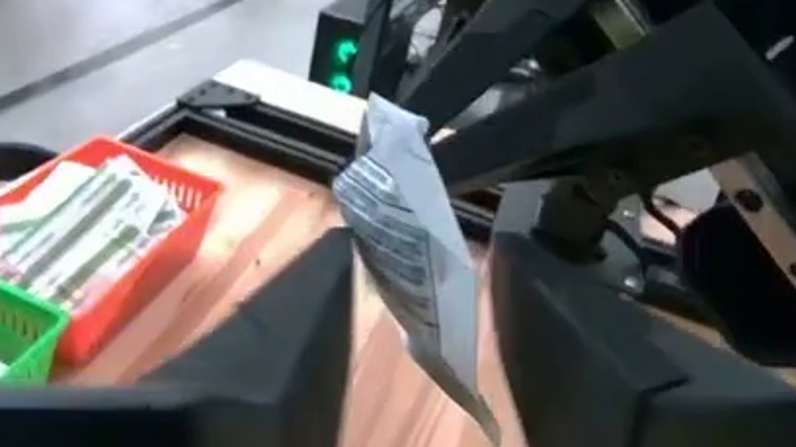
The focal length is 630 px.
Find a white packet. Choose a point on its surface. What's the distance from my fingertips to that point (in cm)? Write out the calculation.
Where the fingertips would meet: pixel (431, 268), depth: about 11.0 cm
White packet: pixel (389, 188), depth: about 10.6 cm
Forward = object depth - fingertip depth = 10.6 - 11.0 = -0.4 cm
Right of the fingertips: about -0.7 cm
Down from the fingertips: about -1.4 cm
Total distance = sqrt(forward^2 + right^2 + down^2) = sqrt((-0.4)^2 + (-0.7)^2 + (-1.4)^2) = 1.6 cm
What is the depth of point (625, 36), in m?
0.135
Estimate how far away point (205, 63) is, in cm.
263.8
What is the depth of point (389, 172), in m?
0.107
